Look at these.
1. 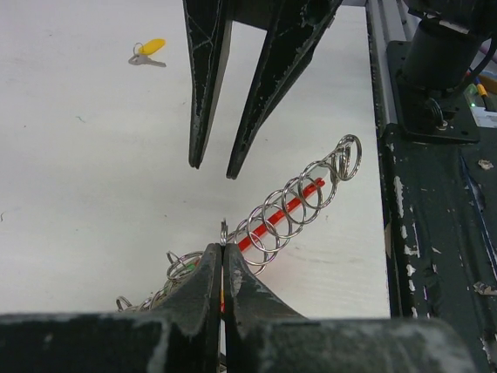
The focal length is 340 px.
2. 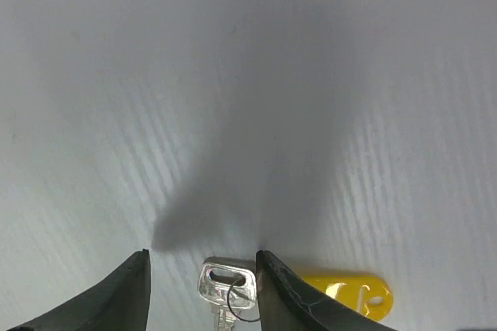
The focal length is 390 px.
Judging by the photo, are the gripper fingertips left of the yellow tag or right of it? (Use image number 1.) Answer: right
